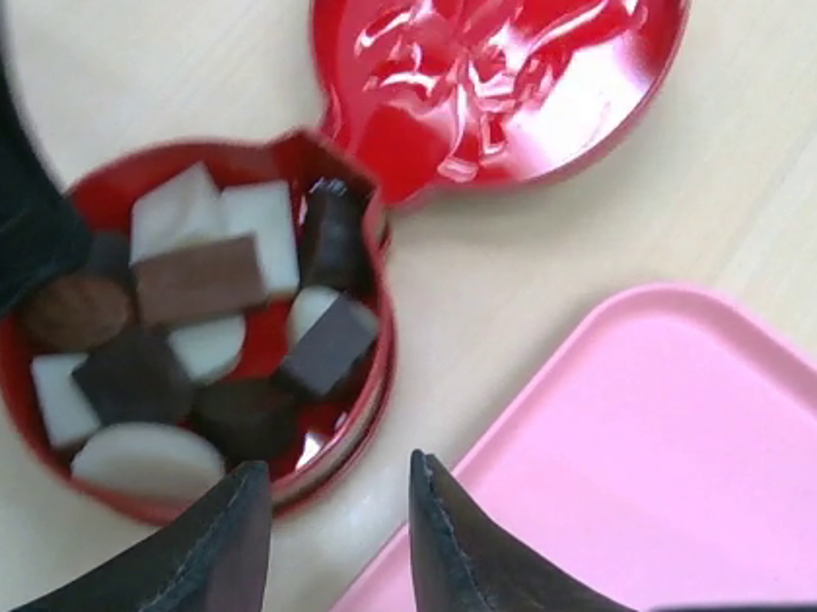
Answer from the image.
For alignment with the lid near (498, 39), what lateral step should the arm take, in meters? 0.047 m to the right
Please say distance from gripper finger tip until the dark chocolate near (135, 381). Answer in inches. about 3.1 in
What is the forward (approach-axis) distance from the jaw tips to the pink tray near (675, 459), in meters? about 0.049 m
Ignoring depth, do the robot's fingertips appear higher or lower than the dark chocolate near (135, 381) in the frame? lower
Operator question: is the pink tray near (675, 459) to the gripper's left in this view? no
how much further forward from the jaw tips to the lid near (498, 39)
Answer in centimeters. about 15.0 cm
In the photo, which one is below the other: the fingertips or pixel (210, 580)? pixel (210, 580)
